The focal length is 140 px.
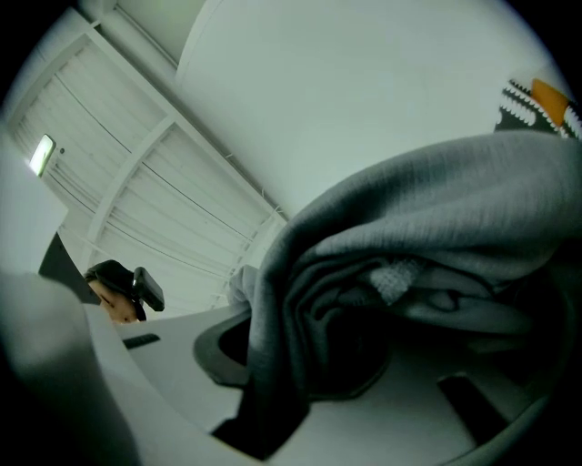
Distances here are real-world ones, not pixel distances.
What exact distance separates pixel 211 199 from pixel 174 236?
575 millimetres

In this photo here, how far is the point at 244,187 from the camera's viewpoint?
1480mm

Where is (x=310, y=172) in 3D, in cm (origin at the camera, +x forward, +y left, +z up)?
(102.4, -13.4, 47.2)

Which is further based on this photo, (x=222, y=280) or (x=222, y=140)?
(x=222, y=280)

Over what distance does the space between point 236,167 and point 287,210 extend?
34.68 inches

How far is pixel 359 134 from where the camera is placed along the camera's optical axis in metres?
0.568

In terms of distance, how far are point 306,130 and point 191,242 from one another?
157.2cm

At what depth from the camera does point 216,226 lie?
60.29 inches

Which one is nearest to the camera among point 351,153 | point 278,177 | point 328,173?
point 351,153

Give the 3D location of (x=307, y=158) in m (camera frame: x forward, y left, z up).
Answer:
(0.903, -0.102, 0.523)

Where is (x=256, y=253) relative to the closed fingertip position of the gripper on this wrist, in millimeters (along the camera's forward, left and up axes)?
(1761, 505, -241)

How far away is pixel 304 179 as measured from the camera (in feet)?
3.758

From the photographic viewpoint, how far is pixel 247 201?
174.0 cm

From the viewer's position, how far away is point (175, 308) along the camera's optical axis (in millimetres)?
1307

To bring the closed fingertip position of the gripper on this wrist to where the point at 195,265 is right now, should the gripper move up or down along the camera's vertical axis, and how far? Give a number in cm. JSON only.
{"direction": "down", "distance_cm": 34.8}

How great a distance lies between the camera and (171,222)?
1.148 m

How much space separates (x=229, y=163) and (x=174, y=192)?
0.675 metres

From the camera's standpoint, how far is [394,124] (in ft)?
1.409

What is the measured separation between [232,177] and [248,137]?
0.517 metres

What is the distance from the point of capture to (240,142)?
3.397 feet

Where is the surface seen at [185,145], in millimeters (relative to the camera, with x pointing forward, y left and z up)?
(1028, 1078, 876)

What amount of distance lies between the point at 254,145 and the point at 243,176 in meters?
0.618

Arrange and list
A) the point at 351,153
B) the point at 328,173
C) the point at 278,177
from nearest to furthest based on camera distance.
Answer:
1. the point at 351,153
2. the point at 328,173
3. the point at 278,177

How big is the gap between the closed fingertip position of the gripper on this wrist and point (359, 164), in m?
0.884

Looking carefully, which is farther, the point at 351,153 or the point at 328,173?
the point at 328,173

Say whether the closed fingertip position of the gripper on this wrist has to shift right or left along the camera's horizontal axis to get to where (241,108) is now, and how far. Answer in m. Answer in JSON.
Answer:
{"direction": "left", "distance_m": 0.339}

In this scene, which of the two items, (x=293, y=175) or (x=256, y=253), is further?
(x=256, y=253)
